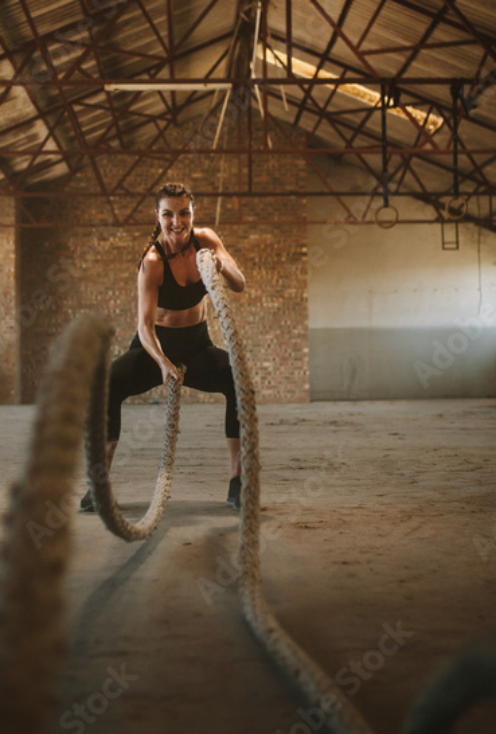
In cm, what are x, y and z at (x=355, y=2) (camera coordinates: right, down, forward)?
(168, -570, 1388)

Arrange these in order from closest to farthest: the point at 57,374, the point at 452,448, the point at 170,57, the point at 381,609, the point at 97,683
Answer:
the point at 57,374 → the point at 97,683 → the point at 381,609 → the point at 452,448 → the point at 170,57

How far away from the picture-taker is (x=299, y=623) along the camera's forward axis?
270cm

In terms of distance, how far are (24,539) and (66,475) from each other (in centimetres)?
14

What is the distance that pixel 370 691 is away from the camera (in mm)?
2151

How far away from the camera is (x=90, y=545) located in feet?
12.4

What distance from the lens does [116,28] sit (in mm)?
13457

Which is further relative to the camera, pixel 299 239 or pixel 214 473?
pixel 299 239

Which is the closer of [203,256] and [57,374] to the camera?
[57,374]

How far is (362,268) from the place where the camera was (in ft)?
69.0

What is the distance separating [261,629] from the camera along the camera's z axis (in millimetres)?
2464

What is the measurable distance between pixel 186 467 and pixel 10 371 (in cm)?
1286

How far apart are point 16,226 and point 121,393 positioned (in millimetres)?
13562

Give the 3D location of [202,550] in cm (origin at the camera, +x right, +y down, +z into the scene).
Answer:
(-19, 74, 372)

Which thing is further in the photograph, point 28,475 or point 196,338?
point 196,338

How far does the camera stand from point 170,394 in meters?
4.67

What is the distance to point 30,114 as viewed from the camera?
50.8ft

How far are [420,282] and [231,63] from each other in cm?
712

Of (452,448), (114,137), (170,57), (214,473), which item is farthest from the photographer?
(114,137)

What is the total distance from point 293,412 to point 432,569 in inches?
482

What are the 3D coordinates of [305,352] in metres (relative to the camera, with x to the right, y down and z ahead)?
(1.26, -0.33, 20.15)

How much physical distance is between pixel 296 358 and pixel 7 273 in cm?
660

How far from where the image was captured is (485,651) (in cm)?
119
